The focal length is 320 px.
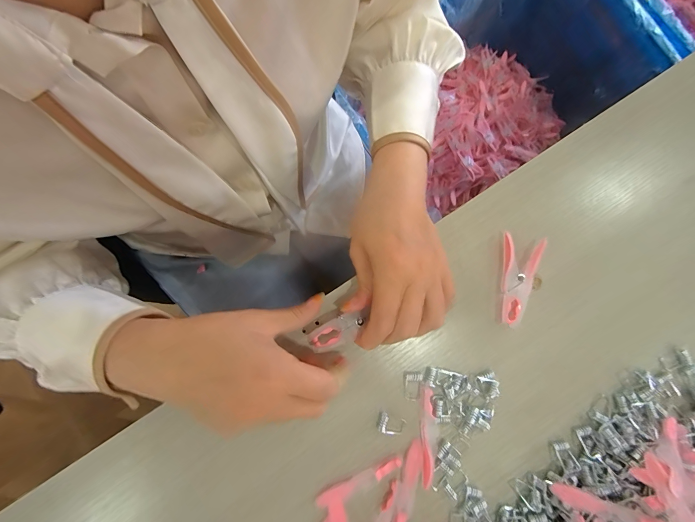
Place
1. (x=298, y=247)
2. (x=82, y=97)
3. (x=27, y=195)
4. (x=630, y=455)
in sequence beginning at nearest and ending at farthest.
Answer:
(x=82, y=97)
(x=27, y=195)
(x=630, y=455)
(x=298, y=247)

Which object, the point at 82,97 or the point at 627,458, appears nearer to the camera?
the point at 82,97

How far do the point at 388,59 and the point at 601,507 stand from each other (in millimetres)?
401

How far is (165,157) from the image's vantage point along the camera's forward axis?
21.4cm

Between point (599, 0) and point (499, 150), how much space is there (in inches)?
14.41

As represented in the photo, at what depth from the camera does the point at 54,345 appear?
8.84 inches

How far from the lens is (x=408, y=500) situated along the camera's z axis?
269 millimetres

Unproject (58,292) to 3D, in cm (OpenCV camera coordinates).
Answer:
(-21.7, 2.3, 24.3)

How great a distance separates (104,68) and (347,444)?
30.3 centimetres

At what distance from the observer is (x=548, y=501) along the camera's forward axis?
0.269 meters

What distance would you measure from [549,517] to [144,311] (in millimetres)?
356

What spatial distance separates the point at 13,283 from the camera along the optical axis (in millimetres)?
234

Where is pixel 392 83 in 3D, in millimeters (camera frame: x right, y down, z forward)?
(39, -152, 279)

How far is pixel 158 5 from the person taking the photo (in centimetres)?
15.1

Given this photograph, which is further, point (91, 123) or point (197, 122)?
point (197, 122)

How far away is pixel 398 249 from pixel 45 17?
215mm

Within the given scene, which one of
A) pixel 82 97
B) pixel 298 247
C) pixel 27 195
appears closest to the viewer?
pixel 82 97

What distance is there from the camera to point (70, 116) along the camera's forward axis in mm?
165

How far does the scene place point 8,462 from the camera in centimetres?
90.5

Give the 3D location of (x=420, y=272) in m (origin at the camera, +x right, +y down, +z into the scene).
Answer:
(0.053, 0.009, 0.238)

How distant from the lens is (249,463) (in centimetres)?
28.2

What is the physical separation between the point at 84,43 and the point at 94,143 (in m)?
0.052

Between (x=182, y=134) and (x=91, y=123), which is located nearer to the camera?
(x=91, y=123)
